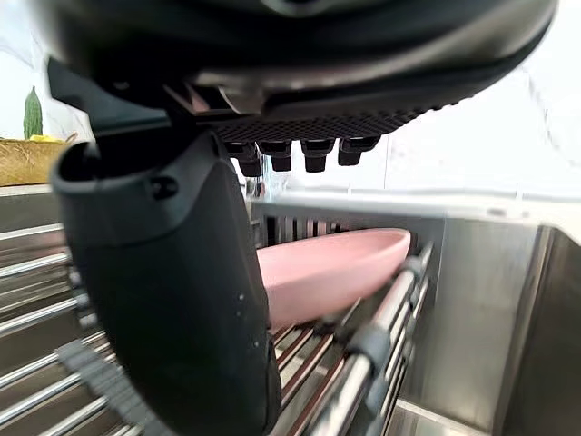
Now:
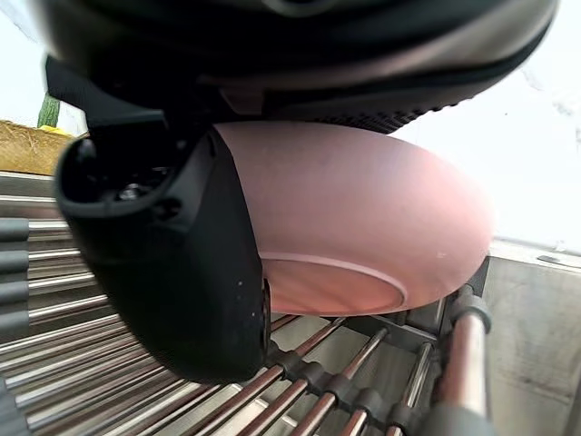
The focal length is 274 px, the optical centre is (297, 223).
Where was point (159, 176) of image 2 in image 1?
on the gripper
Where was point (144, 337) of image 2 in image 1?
on the gripper
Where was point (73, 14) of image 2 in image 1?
on the gripper
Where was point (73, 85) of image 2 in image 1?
on the gripper
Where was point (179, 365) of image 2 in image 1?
on the gripper
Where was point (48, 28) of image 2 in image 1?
on the gripper
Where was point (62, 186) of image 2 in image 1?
on the gripper
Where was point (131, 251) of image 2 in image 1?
on the gripper
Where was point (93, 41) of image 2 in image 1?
on the gripper
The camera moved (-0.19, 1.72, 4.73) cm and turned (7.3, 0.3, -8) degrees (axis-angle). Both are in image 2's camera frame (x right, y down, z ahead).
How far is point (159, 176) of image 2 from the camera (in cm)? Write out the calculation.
Match in image 1: it moves with the camera, so can't triangulate
Depth ≈ 4.9 cm
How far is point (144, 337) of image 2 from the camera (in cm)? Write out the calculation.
Match in image 1: it moves with the camera, so can't triangulate
Depth ≈ 6.1 cm
